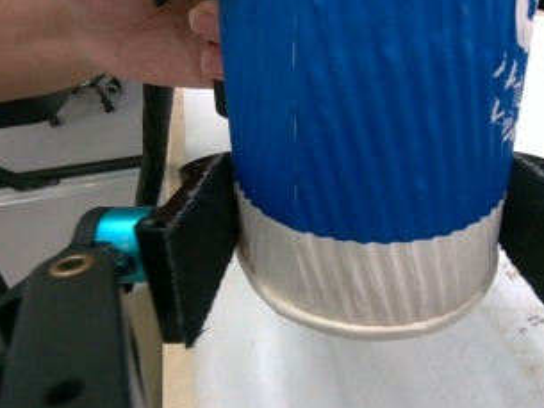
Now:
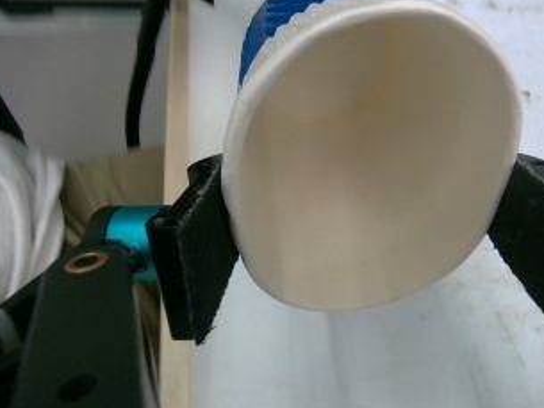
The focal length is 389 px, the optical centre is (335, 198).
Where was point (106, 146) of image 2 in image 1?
hidden
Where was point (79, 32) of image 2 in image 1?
[83, 192]
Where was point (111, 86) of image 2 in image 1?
hidden
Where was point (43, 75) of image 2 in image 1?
[46, 237]
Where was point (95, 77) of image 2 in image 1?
hidden
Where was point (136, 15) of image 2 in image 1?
[137, 168]
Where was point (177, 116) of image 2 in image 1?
hidden
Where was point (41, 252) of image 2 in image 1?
out of view
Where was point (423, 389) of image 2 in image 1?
out of view
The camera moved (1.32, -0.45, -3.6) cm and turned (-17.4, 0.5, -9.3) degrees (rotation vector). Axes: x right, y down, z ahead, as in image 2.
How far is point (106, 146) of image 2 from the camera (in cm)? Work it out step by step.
Same point in image 1: hidden, so can't triangulate
Estimated depth: about 102.8 cm
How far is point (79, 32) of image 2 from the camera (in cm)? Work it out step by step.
Same point in image 1: (83, 192)
Lens distortion: small
With the camera's turn undone = (83, 192) rotated by (17.4, -0.5, 9.3) degrees = (75, 24)
Shift in y = 24 - 32 = -8 px, too small to triangulate
Estimated depth: about 125.2 cm
